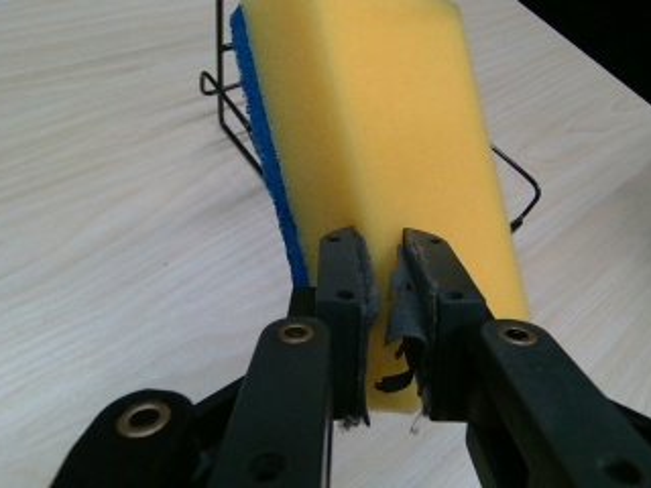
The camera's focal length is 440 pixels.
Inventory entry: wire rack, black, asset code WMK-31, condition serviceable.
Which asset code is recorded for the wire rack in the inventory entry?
WMK-31
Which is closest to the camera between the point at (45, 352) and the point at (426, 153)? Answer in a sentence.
I'd say the point at (426, 153).
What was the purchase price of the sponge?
The photo cannot show its price
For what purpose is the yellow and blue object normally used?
Scrubbing and washing dishes or surfaces
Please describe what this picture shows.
A black two-fingered gripper is positioned at a yellow sponge with a blue layer, with a black wire rack behind it on a pale wood-grain surface.
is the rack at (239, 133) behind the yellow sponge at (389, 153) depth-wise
Yes
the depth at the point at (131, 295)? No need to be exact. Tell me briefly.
26 centimetres from the camera.
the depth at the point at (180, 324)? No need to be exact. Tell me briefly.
Somewhere near 25 centimetres.
